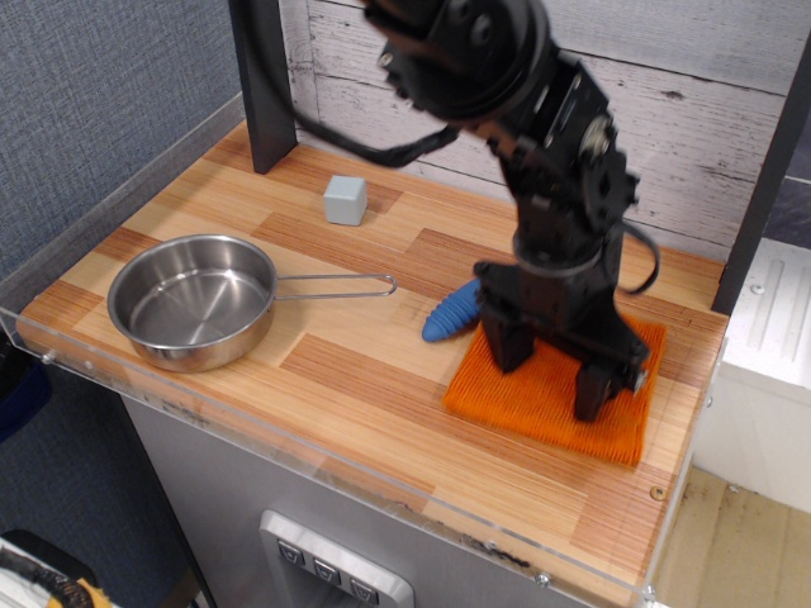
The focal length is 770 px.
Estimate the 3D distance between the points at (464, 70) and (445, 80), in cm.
1.2
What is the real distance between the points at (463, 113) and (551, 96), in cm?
4.8
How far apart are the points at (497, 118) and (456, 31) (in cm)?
4.8
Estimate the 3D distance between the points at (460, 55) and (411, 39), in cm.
1.4
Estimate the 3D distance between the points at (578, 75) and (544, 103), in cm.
1.5
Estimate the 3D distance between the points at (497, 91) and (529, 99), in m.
0.034
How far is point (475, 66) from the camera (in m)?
0.224
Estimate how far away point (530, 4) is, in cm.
22.9
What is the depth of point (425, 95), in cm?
24.3
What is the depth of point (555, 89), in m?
0.269
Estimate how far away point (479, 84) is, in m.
0.227
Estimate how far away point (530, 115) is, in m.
0.266
